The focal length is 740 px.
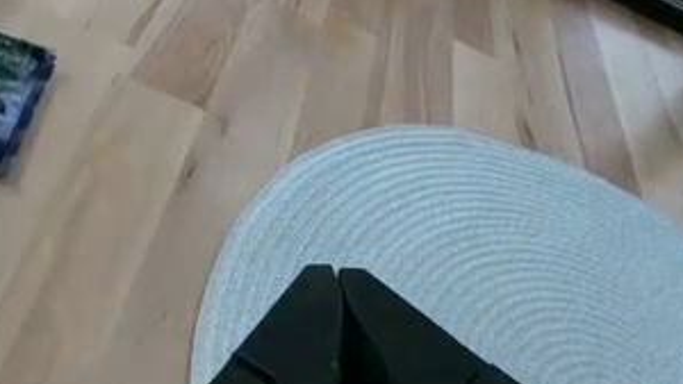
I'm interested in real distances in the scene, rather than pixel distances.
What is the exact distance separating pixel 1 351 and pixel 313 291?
0.17m

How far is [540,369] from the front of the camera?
32.4cm

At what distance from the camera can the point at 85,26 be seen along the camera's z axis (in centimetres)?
34.2

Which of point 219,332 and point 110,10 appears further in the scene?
point 110,10

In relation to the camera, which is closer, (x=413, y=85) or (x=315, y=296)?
(x=315, y=296)

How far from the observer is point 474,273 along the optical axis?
13.67 inches

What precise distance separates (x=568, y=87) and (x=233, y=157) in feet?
0.94

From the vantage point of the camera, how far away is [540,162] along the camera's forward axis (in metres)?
0.44

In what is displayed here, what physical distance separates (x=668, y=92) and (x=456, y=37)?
204 millimetres

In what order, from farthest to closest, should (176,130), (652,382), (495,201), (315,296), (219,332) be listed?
(495,201) → (652,382) → (176,130) → (219,332) → (315,296)

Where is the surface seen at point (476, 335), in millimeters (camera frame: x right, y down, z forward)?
(57, 61, 321)

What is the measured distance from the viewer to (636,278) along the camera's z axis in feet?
1.32

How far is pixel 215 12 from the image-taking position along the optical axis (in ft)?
1.31

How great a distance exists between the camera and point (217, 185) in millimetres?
312

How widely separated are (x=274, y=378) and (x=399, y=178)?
0.30m

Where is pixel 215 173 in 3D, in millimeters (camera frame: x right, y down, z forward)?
(-55, -8, 316)

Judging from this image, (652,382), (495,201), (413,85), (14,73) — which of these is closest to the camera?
(14,73)

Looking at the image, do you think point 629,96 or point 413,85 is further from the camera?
point 629,96

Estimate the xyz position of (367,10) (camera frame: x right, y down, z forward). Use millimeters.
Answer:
(15, -116, 472)

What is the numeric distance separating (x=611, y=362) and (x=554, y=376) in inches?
1.54

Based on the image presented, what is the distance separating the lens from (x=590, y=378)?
33.5 cm

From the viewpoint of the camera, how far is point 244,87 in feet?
1.20

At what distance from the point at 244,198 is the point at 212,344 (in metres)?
0.08
